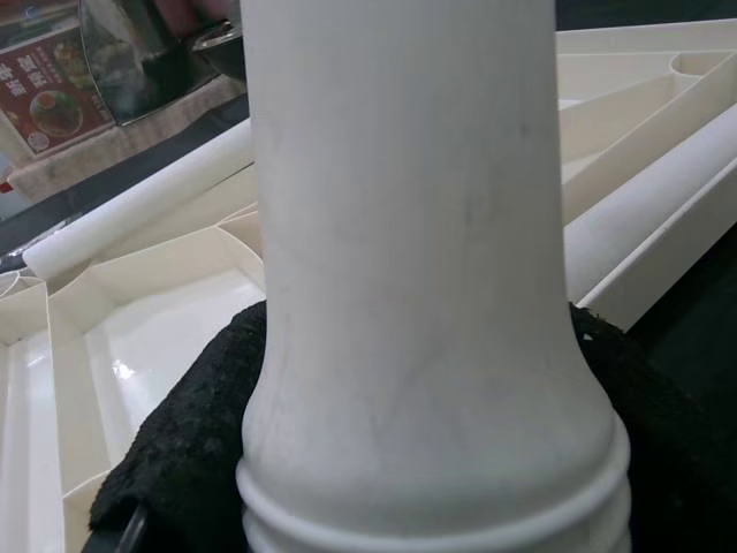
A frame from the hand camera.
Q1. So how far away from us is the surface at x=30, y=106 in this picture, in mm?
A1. 794 mm

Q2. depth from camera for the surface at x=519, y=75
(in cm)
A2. 6.2 cm

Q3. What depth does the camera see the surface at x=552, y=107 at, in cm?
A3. 6.7 cm

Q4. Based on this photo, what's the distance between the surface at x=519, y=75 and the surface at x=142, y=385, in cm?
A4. 23.1 cm

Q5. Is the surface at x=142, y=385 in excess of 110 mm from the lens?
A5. yes

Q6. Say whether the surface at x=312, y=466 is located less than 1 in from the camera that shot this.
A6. no

